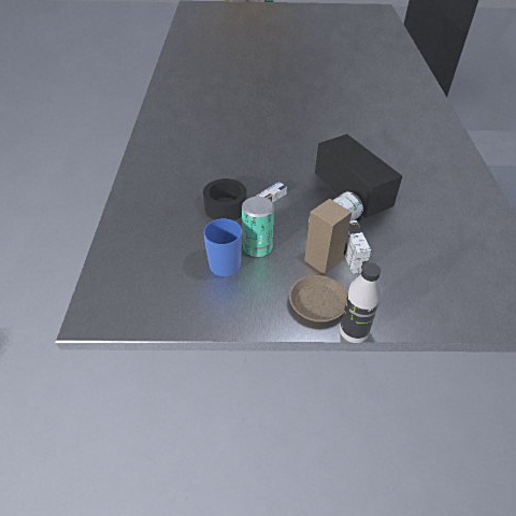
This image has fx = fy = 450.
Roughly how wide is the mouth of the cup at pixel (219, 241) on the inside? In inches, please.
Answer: 3in
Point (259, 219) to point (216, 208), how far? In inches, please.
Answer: 7in
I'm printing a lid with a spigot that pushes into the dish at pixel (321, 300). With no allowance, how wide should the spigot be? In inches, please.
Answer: 4in
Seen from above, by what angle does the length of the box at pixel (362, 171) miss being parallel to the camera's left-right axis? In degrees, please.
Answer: 60°
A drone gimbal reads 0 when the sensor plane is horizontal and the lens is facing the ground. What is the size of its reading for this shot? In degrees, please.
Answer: 44°
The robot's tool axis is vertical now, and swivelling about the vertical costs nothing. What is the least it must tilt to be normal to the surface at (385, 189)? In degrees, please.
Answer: 89°
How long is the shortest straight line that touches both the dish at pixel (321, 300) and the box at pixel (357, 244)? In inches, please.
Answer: 2in
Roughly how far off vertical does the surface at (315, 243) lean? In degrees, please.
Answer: 0°
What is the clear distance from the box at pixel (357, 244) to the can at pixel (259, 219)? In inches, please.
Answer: 6in
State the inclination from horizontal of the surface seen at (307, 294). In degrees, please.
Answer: 0°
